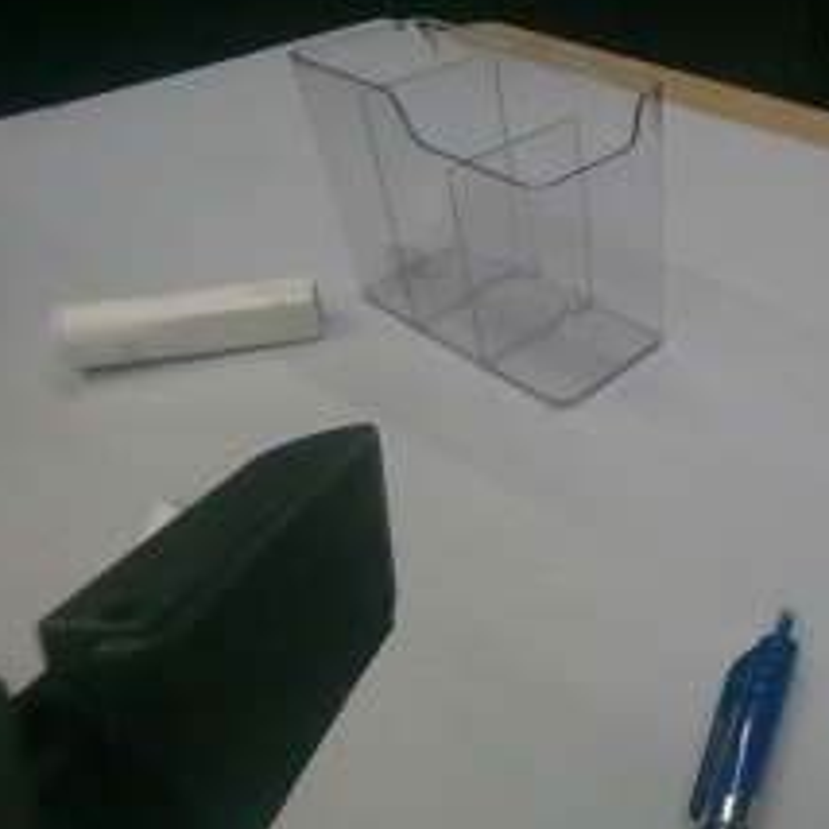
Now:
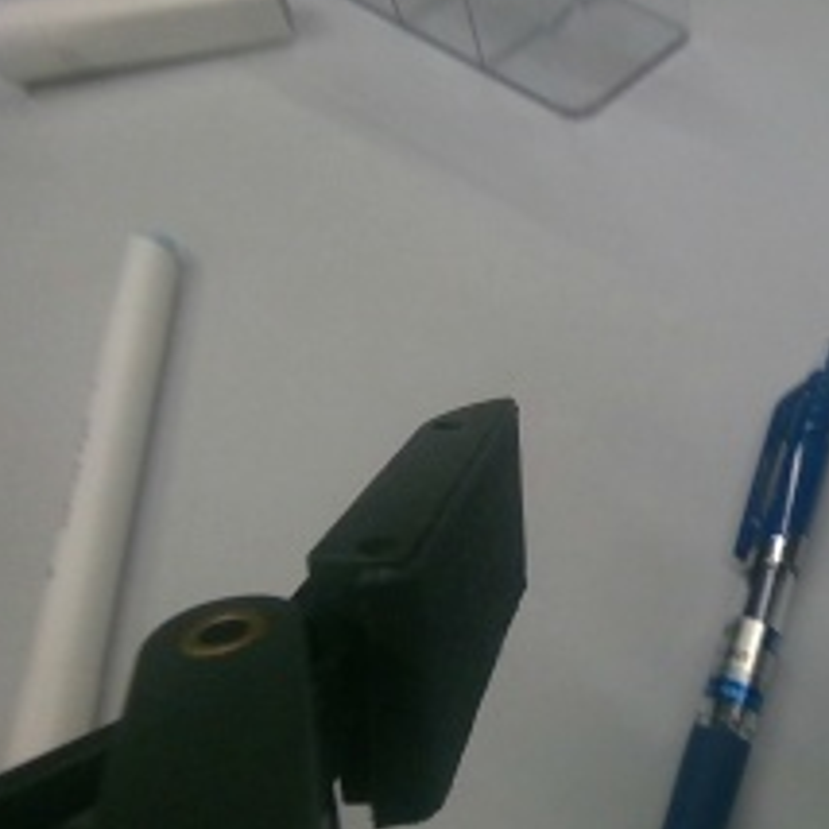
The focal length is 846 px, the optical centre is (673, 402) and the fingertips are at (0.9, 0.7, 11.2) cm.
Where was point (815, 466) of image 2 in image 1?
[765, 728]
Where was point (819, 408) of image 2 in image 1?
[769, 672]
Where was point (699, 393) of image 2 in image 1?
[658, 655]
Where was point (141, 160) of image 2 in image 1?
[170, 435]
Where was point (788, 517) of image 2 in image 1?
[739, 776]
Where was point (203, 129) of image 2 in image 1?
[231, 410]
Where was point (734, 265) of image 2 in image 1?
[694, 536]
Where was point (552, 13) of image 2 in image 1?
[546, 321]
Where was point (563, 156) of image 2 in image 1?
[546, 439]
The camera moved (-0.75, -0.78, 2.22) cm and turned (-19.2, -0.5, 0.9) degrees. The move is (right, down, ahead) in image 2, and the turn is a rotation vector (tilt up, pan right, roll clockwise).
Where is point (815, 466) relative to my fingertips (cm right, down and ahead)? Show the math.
In image 1: (765, 728)
Lens distortion: small
With the camera's turn undone = (765, 728) rotated by (19.2, 0.5, -0.9) degrees = (769, 428)
Shift in x = 769 - 815 = -46 px
Pixels from centre = 769 - 673 = 96 px
Depth = (focal length * move right - pixels from centre * move ahead) / shift = (846 * (-0.75) - 96 * 2.22) / (-46) = (-634.5 - 213.12) / (-46) = -847.62 / (-46) = 18.4 cm
Right of the camera = (x - centre x) * depth / focal length = (815 - 673) * 18.4 / 846 = 3.1 cm
Down from the camera = (y - centre y) * depth / focal length = (466 - 402) * 18.4 / 846 = 1.4 cm
Offset = (right, down, depth) - fingertips = (3.1, 1.4, 18.4) - (0.9, 0.7, 11.2) = (2.2, 0.7, 7.2) cm
Between the fingers? no
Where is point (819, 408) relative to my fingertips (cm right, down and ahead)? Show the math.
In image 1: (769, 672)
Lens distortion: small
With the camera's turn undone = (769, 672) rotated by (19.2, 0.5, -0.9) degrees = (774, 378)
Shift in x = 774 - 819 = -45 px
Pixels from centre = 774 - 673 = 101 px
Depth = (focal length * move right - pixels from centre * move ahead) / shift = (846 * (-0.75) - 101 * 2.22) / (-45) = (-634.5 - 224.22) / (-45) = -858.72 / (-45) = 19.1 cm
Right of the camera = (x - centre x) * depth / focal length = (819 - 673) * 19.1 / 846 = 3.3 cm
Down from the camera = (y - centre y) * depth / focal length = (408 - 402) * 19.1 / 846 = 0.1 cm
Offset = (right, down, depth) - fingertips = (3.3, 0.1, 19.1) - (0.9, 0.7, 11.2) = (2.4, -0.6, 7.9) cm
Between the fingers? no
